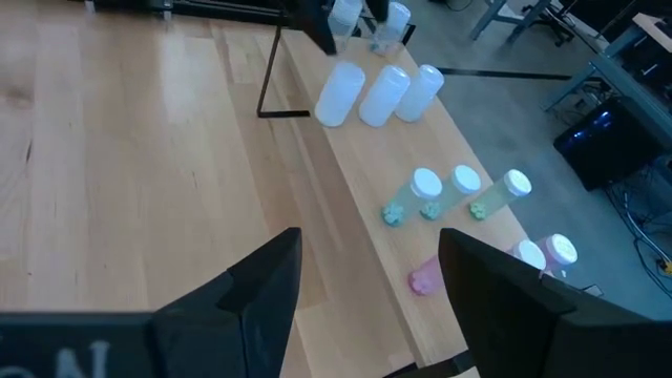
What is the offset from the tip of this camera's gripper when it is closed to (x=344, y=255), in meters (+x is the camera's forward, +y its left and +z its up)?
(0.343, -0.001, -0.074)

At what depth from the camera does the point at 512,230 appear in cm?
37.4

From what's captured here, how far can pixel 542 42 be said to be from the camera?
3662 mm

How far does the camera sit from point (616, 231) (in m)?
2.231

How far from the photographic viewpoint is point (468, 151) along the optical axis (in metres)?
0.422

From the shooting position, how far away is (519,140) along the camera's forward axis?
241.5 cm

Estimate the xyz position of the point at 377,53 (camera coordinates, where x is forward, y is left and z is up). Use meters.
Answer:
(0.470, -0.057, 0.184)

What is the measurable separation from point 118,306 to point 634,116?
9.658 ft

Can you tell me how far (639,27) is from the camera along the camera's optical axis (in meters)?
2.288

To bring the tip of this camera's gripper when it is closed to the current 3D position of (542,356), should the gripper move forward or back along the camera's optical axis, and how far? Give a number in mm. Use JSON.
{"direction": "back", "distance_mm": 49}

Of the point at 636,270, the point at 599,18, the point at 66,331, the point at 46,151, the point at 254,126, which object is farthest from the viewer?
the point at 599,18

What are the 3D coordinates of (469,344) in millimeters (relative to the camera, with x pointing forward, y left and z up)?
(86, -34, -41)

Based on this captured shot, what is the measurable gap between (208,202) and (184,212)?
0.103 feet

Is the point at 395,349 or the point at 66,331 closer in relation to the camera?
the point at 66,331

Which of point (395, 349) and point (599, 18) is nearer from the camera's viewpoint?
point (395, 349)

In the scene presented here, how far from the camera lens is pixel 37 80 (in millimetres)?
428

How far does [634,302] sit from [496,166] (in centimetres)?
106.6

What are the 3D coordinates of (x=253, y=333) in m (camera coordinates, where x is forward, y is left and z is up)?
(0.066, 0.016, -0.029)

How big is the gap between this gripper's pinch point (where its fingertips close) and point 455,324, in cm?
21.7

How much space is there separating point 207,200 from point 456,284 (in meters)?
0.385

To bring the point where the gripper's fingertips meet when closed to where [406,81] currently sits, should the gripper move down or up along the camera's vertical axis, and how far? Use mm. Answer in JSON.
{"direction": "up", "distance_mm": 126}

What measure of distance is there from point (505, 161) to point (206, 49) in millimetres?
2099

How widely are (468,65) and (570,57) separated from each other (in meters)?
1.887

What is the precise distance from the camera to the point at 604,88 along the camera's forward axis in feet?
9.130

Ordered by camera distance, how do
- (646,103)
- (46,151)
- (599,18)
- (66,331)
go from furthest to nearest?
1. (599,18)
2. (646,103)
3. (46,151)
4. (66,331)

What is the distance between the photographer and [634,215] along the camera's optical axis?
2387 mm

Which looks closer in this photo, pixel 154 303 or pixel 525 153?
pixel 154 303
